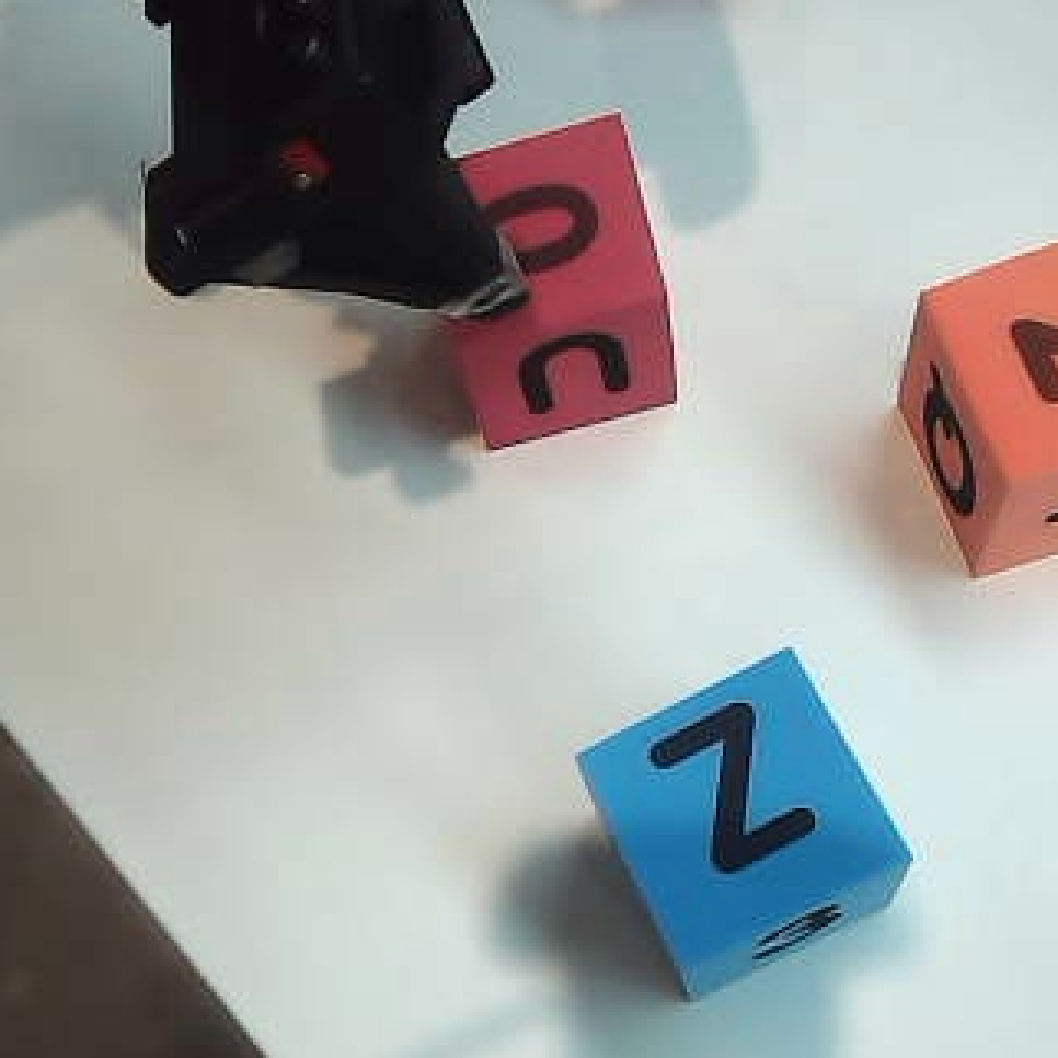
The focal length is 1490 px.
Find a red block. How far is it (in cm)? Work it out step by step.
Position in the image: (579, 356)
Opposite edges: (516, 144), (584, 422)
Apparent size = sqrt((584 - 516)^2 + (422 - 144)^2) = 286 px
True size: about 6.7 cm
Depth = focal length * true size / apparent size = 1490 * 6.7 / 286 = 34.9 cm
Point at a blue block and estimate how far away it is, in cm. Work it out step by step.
Position in the image: (757, 836)
Opposite edges: (637, 876), (857, 766)
Apparent size = sqrt((857 - 637)^2 + (876 - 766)^2) = 246 px
True size: about 4.9 cm
Depth = focal length * true size / apparent size = 1490 * 4.9 / 246 = 29.7 cm
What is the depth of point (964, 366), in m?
0.32
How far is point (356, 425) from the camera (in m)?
0.39
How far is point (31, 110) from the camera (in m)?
0.44
